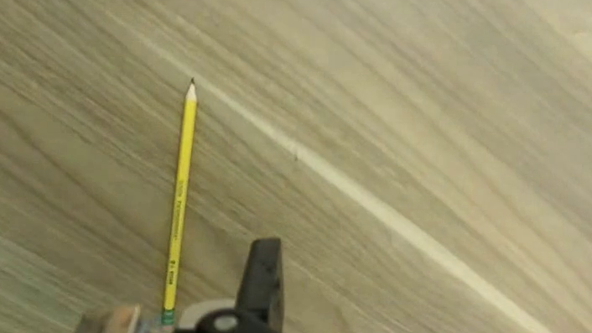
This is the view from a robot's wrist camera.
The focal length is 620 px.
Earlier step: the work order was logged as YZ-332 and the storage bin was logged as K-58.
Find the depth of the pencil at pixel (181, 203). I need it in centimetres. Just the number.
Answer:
41.1
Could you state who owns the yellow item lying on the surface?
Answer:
The owner cannot be determined from the photo.
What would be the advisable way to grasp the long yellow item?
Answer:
Gently, around its middle.
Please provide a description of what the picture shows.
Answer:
A yellow pencil lies on a wood-grain surface crossed by a pale diagonal streak, with part of a dark gripper visible at the bottom edge.
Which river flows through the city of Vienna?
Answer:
The Danube.
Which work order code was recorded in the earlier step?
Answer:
The recorded work order code was YZ-332.
